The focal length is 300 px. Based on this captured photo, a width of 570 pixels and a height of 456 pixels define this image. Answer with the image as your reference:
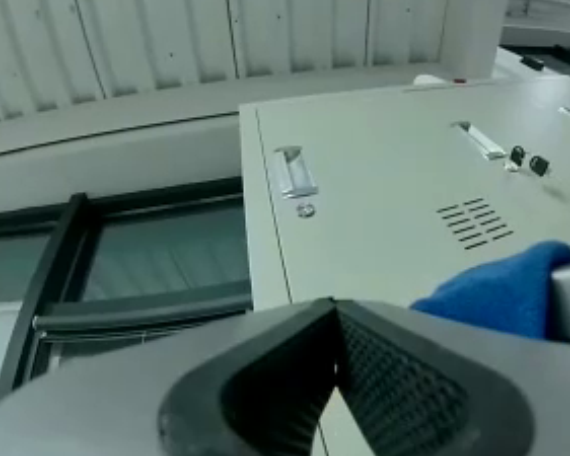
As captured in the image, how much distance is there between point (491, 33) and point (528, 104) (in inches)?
48.27

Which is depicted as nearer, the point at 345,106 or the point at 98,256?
the point at 345,106

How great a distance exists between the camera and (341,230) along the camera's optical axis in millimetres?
312

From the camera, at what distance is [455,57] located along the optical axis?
138.6 cm

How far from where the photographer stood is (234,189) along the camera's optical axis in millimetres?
1571

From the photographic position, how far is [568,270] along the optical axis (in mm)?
80

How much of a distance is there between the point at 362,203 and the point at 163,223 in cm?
144.5

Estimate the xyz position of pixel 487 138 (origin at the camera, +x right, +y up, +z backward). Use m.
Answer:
(0.312, 0.125, -0.393)

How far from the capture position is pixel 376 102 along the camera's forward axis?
0.500 m

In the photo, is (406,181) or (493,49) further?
(493,49)

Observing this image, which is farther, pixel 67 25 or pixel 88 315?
pixel 67 25

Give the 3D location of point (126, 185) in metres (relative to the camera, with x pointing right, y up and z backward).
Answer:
(-0.808, 0.187, -1.504)

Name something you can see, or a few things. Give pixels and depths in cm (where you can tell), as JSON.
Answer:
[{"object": "blue cloth", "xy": [502, 288]}, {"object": "lockers", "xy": [414, 185], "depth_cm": 34.4}]

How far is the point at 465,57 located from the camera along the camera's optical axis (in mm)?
1314

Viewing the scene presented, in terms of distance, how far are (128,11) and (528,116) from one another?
161.9cm

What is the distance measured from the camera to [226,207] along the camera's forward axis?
5.328 feet

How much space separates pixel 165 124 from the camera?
1375 millimetres

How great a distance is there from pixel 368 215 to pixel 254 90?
1.318m
